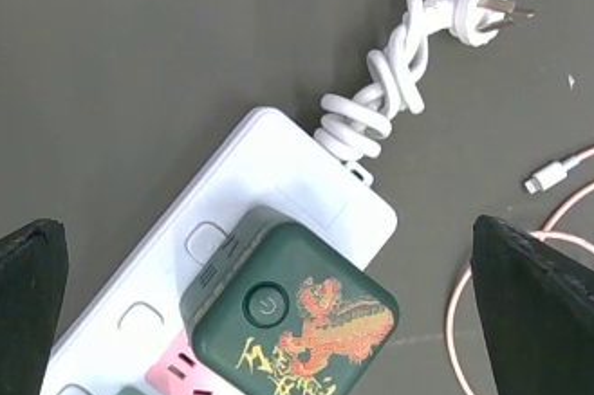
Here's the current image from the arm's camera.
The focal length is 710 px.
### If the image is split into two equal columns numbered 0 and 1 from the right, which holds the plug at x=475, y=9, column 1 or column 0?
Column 0.

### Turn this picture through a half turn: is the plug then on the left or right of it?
Left.

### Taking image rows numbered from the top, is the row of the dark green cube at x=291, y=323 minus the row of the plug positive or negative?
Positive.

